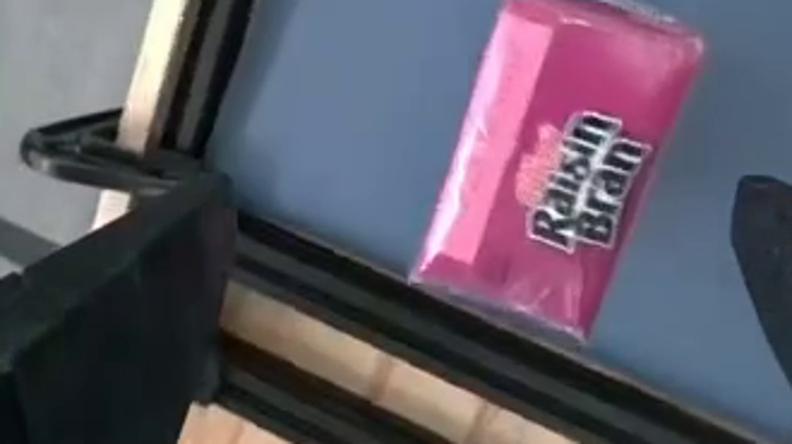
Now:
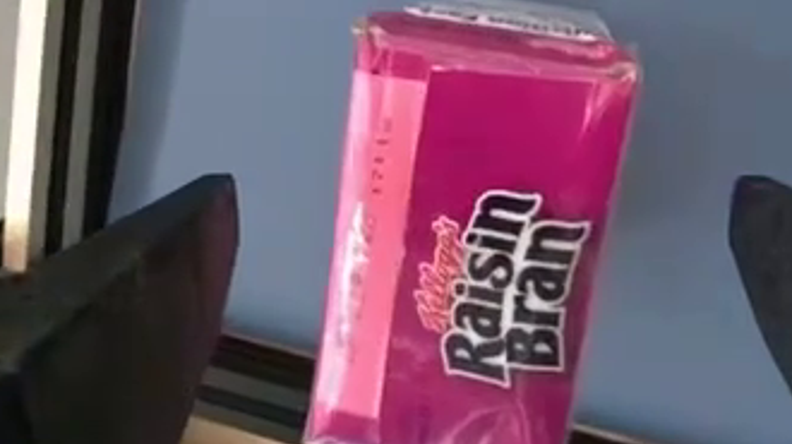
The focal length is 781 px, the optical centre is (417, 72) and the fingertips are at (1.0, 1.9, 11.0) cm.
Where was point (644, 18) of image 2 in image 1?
[698, 24]
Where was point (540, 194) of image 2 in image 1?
[620, 119]
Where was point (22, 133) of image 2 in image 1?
[163, 38]
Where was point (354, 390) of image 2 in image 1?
[458, 240]
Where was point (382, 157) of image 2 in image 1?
[511, 76]
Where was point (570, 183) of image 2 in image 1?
[641, 117]
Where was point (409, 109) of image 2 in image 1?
[536, 45]
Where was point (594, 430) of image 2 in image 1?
[592, 360]
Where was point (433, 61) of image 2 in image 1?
[560, 14]
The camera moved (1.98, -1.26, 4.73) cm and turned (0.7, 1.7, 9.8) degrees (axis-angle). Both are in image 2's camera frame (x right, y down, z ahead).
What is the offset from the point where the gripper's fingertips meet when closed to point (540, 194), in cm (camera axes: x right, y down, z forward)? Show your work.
Match in image 1: (620, 119)
Lens distortion: small
Without the rotation = (620, 119) rotated by (-0.7, -1.7, -9.8) degrees = (601, 95)
Parallax in y = 95 - 194 = -99 px
Pixels from centre = 95 - 72 = 23 px
Depth = (focal length * move down - pixels from centre * move ahead) / parallax = (781 * (-1.26) - 23 * 4.73) / (-99) = (-984.06 - 108.79) / (-99) = -1092.85 / (-99) = 11.0 cm
Right of the camera = (x - centre x) * depth / focal length = (540 - 417) * 11.0 / 781 = 1.7 cm
Down from the camera = (y - centre y) * depth / focal length = (194 - 72) * 11.0 / 781 = 1.7 cm
Offset = (right, down, depth) - fingertips = (1.7, 1.7, 11.0) - (1.0, 1.9, 11.0) = (0.7, -0.2, 0.0) cm
If I closed now, would that point be between the fingertips? yes
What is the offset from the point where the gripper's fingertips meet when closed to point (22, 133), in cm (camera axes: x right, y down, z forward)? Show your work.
Match in image 1: (163, 38)
Lens distortion: small
Without the rotation = (163, 38) rotated by (-0.7, -1.7, -9.8) degrees = (136, 93)
Parallax in x = 136 - 22 = 114 px
Pixels from centre = 136 - 417 = -281 px
Depth = (focal length * move right - pixels from centre * move ahead) / parallax = (781 * 1.98 - (-281) * 4.73) / 114 = (1546.38 - (-1329.13)) / 114 = 2875.51 / 114 = 25.2 cm
Right of the camera = (x - centre x) * depth / focal length = (22 - 417) * 25.2 / 781 = -12.7 cm
Down from the camera = (y - centre y) * depth / focal length = (133 - 72) * 25.2 / 781 = 2.0 cm
Offset = (right, down, depth) - fingertips = (-12.7, 2.0, 25.2) - (1.0, 1.9, 11.0) = (-13.7, 0.1, 14.2) cm
If I closed now, would that point be between the fingertips? no
